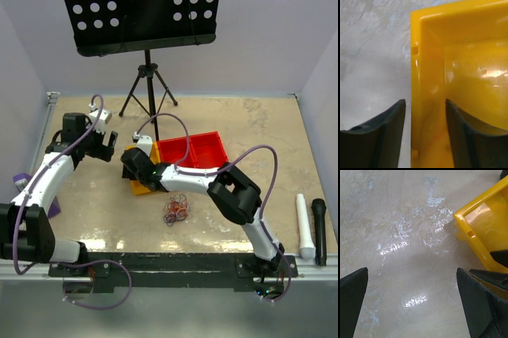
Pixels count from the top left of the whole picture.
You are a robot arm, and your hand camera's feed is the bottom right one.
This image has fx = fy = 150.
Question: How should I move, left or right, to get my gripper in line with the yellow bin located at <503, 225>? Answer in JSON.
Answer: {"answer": "right"}

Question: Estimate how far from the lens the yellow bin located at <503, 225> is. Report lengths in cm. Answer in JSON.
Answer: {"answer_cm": 27.2}

